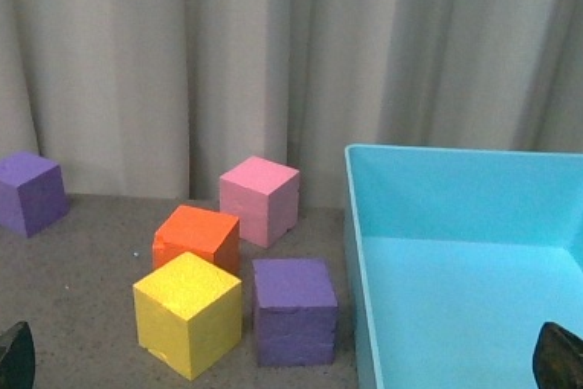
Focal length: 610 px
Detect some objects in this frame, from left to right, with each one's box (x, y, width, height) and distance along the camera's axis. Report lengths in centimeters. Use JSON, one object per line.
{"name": "yellow cube", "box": [133, 252, 110, 128], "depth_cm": 43.2}
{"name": "orange cube", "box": [153, 204, 87, 72], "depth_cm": 51.0}
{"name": "pink cube", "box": [220, 157, 79, 90], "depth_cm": 58.4}
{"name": "purple cube", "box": [253, 258, 86, 108], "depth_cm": 43.6}

